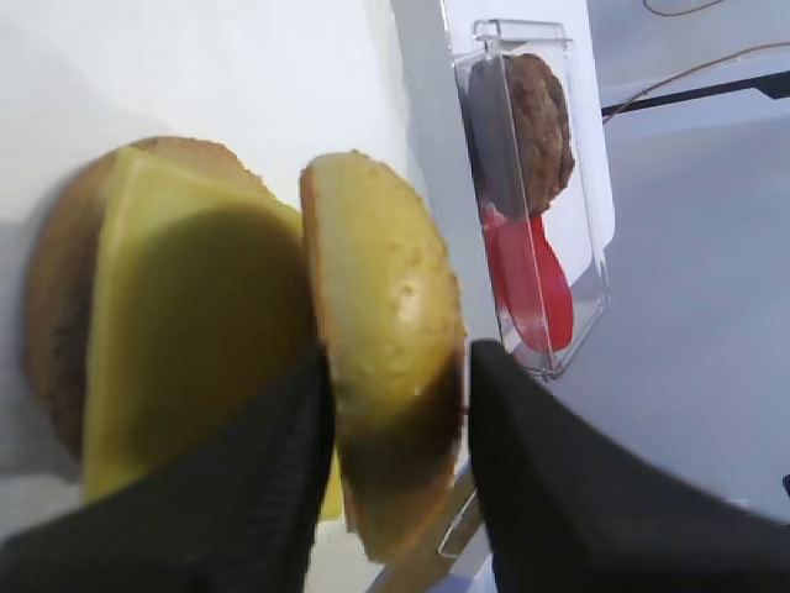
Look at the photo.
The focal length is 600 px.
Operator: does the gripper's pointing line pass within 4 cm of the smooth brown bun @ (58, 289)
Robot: nope
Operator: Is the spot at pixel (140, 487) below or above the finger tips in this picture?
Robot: below
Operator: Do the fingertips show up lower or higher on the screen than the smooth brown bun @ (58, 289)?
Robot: lower
